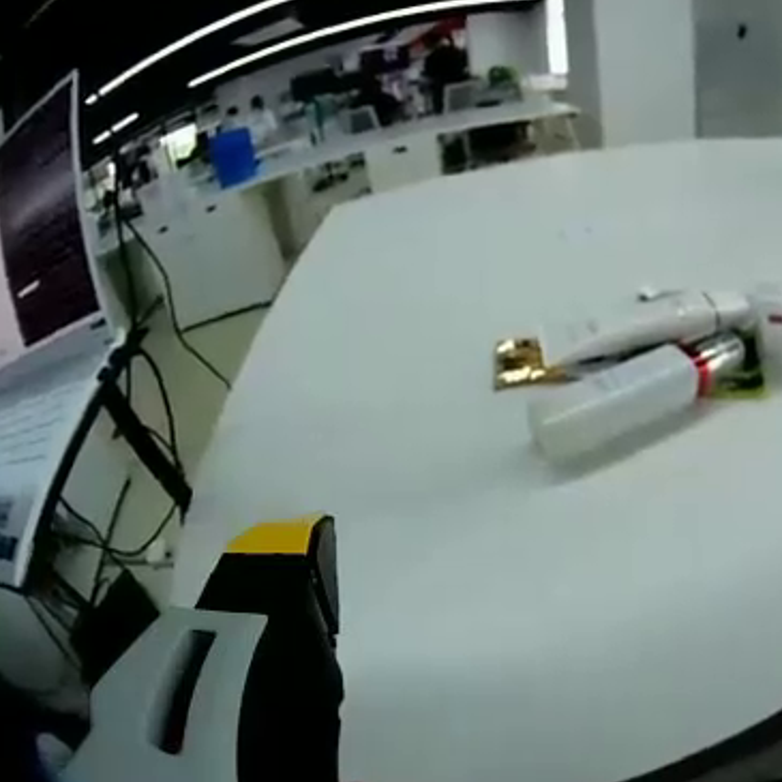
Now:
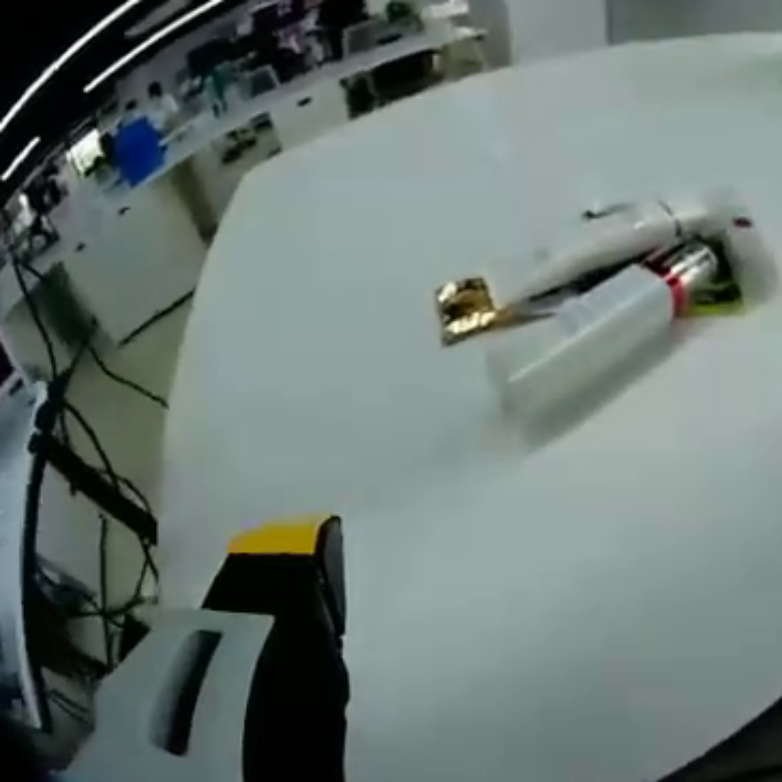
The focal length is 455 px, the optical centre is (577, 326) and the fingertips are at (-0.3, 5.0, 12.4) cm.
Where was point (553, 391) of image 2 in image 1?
[580, 442]
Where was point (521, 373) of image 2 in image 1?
[554, 422]
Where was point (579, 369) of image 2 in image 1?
[605, 427]
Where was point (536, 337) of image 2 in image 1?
[571, 394]
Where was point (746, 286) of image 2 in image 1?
[770, 376]
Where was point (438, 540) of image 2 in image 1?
[450, 550]
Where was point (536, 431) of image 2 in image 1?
[562, 474]
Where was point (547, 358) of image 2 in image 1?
[578, 413]
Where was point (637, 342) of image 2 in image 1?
[661, 411]
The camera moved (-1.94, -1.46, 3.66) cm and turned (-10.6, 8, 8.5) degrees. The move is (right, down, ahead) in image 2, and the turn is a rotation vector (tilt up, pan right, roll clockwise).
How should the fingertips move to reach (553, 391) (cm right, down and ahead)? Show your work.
In image 1: (580, 442)
Lens distortion: too large to triangulate
Estimated depth ≈ 27.1 cm
Right of the camera = (x - centre x) · depth / focal length = (553 - 577) · 27.1 / 455 = -1.4 cm
Down from the camera = (y - centre y) · depth / focal length = (391 - 326) · 27.1 / 455 = 3.9 cm
From the fingertips = (right, down, depth) - fingertips = (-1.4, 3.9, 27.1) - (-0.3, 5.0, 12.4) = (-1.1, -1.1, 14.7) cm
Between the fingers? no
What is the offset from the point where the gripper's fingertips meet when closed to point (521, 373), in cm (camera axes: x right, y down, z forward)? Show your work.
In image 1: (554, 422)
Lens distortion: small
Without the rotation = (554, 422) rotated by (10.6, -8, -8.5) degrees = (499, 344)
Parallax in y = 344 - 373 = -29 px
Pixels from centre = 344 - 326 = 18 px
Depth = (focal length · move down - pixels from centre · move ahead) / parallax = (455 · (-1.46) - 18 · 3.66) / (-29) = (-664.3 - 65.88) / (-29) = -730.18 / (-29) = 25.2 cm
Right of the camera = (x - centre x) · depth / focal length = (521 - 577) · 25.2 / 455 = -3.1 cm
Down from the camera = (y - centre y) · depth / focal length = (373 - 326) · 25.2 / 455 = 2.6 cm
From the fingertips = (right, down, depth) - fingertips = (-3.1, 2.6, 25.2) - (-0.3, 5.0, 12.4) = (-2.8, -2.4, 12.8) cm
Between the fingers? no
